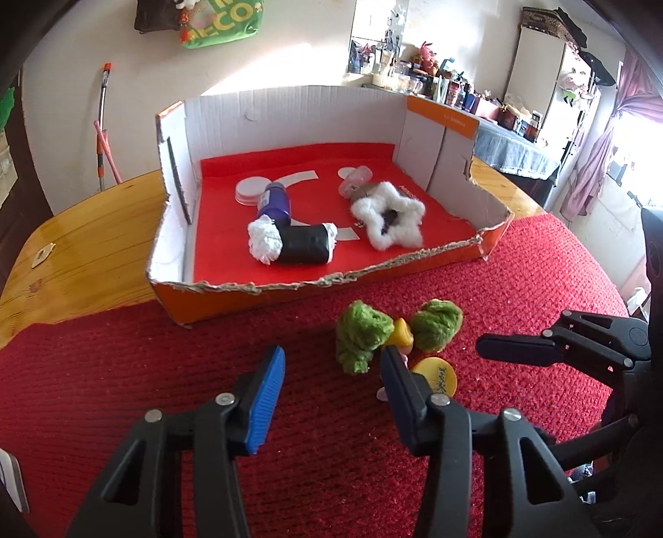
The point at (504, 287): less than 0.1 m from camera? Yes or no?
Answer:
no
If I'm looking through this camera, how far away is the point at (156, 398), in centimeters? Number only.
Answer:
11.0
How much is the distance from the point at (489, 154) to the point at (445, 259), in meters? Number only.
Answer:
0.958
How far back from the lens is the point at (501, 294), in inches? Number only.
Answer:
7.4
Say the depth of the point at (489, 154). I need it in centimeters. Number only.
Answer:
78.4
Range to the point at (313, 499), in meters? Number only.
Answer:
0.091
